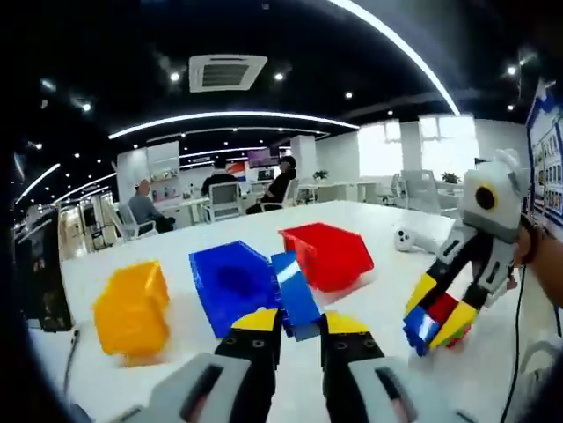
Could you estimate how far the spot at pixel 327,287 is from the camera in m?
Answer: 0.30 m
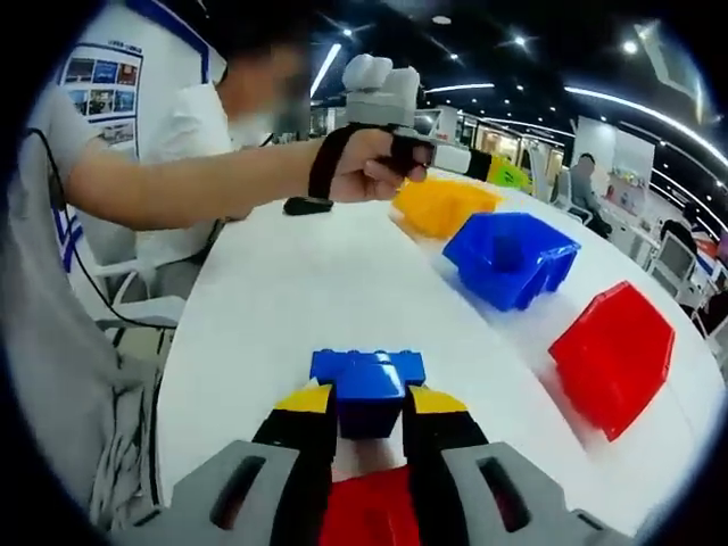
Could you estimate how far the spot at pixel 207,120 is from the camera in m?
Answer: 0.35 m
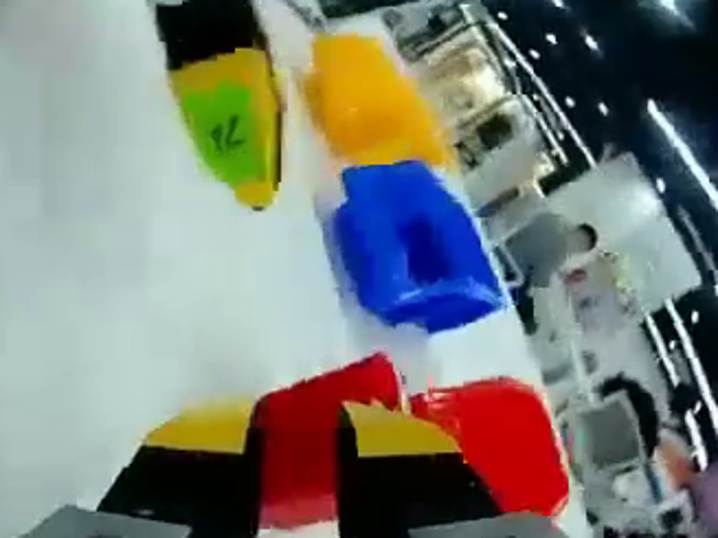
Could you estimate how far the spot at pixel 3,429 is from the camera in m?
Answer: 0.08 m
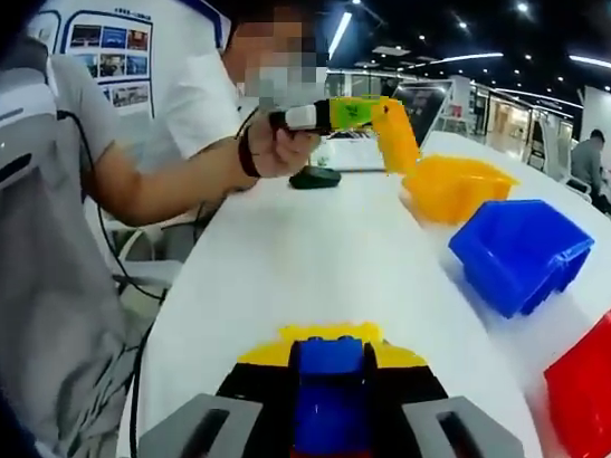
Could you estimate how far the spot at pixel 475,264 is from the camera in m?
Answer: 0.19 m
